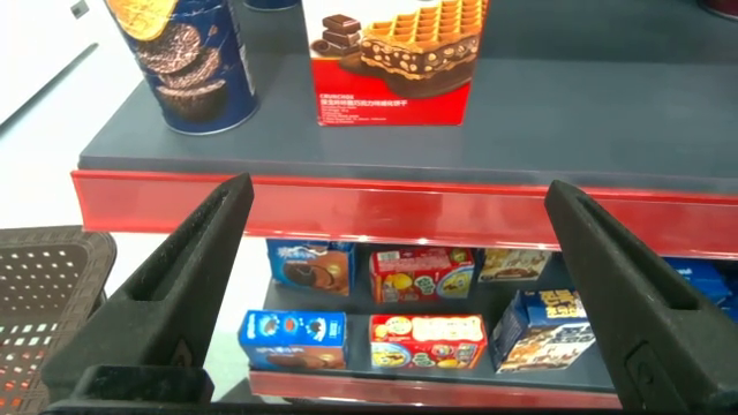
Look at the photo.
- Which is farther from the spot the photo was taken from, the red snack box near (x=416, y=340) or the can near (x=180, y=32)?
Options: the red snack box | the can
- the red snack box
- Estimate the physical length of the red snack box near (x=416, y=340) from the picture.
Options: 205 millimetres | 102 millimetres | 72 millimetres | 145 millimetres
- 145 millimetres
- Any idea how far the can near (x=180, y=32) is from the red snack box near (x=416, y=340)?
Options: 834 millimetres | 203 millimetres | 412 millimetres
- 412 millimetres
